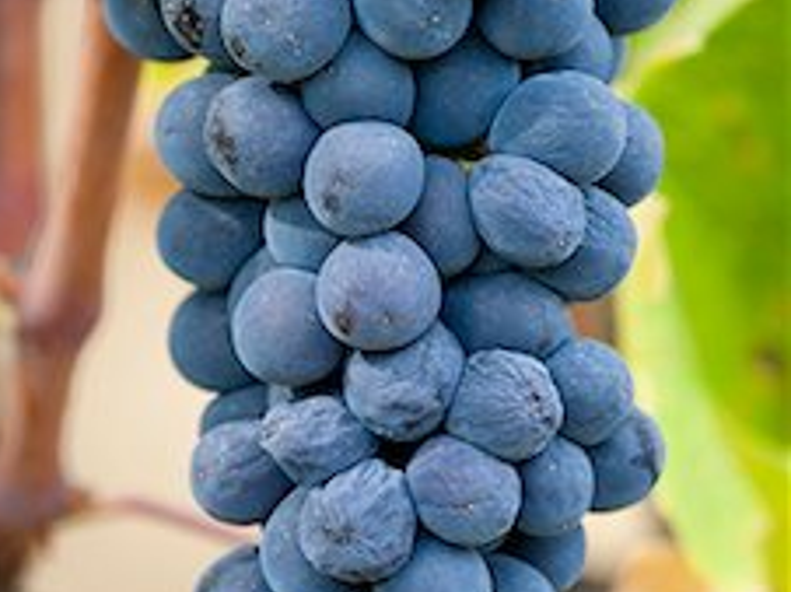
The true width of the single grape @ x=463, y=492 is 0.5in.
